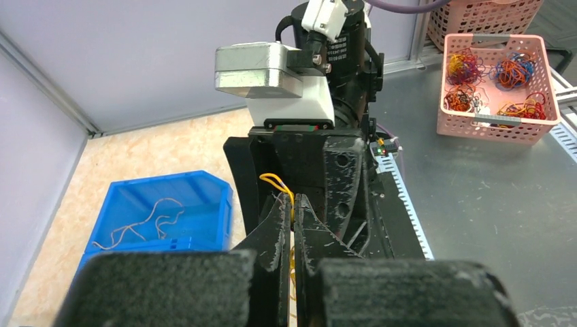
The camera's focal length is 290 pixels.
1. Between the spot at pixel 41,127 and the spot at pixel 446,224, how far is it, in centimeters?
100.4 centimeters
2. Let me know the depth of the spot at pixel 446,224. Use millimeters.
557 millimeters
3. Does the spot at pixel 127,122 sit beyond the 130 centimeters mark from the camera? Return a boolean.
false
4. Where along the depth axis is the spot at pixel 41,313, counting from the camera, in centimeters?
58.3 centimeters
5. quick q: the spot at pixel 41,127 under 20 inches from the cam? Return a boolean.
false
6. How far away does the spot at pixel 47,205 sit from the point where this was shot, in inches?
29.2 inches
